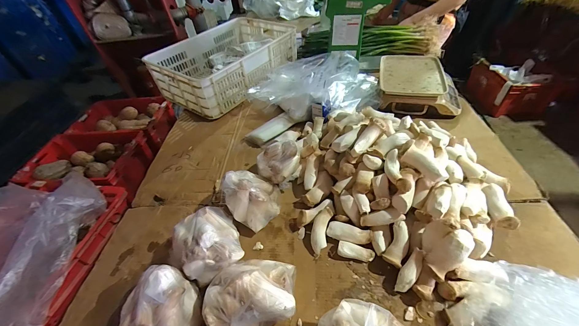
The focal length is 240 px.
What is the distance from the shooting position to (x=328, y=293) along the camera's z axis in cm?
50.2

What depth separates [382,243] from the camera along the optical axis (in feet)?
1.74

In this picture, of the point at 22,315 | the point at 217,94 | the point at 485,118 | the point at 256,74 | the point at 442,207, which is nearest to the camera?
the point at 442,207

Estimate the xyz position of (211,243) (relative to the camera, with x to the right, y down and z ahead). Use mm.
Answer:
(-154, 159, 482)

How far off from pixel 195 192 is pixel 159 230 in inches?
5.33

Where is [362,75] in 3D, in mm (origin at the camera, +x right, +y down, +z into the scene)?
(320, -382, 1064)

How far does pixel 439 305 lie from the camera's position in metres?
0.46

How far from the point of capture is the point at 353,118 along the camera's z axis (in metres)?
0.69

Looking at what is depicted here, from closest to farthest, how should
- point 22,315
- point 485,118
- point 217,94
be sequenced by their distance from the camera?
point 22,315, point 217,94, point 485,118

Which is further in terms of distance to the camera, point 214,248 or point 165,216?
point 165,216

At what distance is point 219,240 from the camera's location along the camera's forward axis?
0.49 m

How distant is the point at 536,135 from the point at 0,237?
9.274ft

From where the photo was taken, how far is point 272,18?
1784 mm

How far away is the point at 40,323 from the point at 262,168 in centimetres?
62.2

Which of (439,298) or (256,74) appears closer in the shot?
(439,298)

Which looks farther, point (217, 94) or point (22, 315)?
point (217, 94)

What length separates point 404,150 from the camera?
0.54 meters

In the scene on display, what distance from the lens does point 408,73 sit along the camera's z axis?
0.91 metres

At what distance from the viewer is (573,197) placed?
1411 millimetres

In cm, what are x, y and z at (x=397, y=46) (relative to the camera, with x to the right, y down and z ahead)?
(54.3, -58.3, 122.6)

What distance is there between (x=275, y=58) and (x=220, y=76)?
1.029ft

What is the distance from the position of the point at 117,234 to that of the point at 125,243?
3.8 centimetres

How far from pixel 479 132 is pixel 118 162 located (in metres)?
1.65
